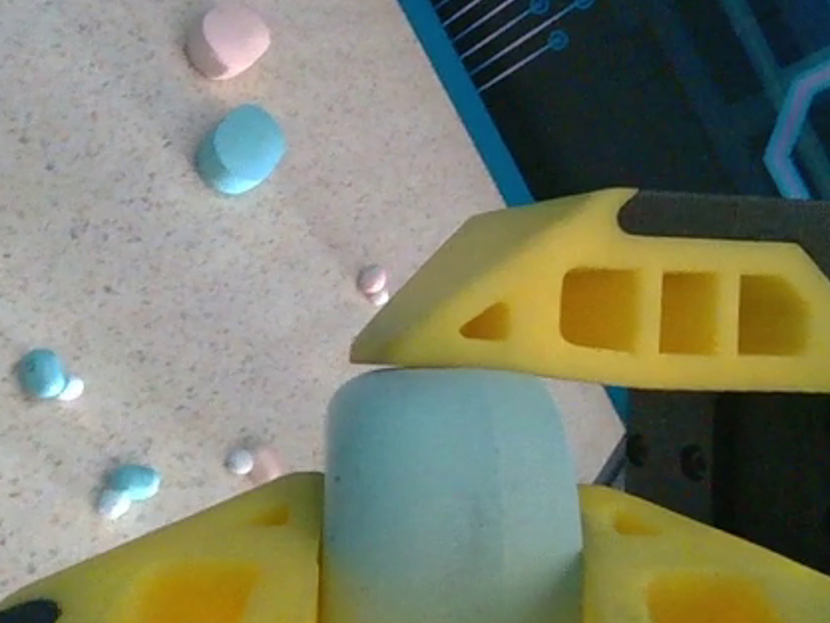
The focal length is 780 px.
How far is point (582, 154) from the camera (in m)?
0.719
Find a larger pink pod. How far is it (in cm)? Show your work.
Position in the image: (227, 42)
Edge pixels: (189, 62), (261, 19)
Size in pixels = sqrt((261 - 189)**2 + (62 - 19)**2) = 84 px
True size ~ 5.6 cm
Distance = focal length * true size / size in pixels = 780 * 5.6 / 84 = 52.0 cm
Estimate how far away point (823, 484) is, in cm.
12.6
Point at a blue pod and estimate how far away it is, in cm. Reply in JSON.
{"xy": [239, 148], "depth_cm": 44.9}
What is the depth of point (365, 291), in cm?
51.1
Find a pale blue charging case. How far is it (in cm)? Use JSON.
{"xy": [446, 602], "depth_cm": 6.8}
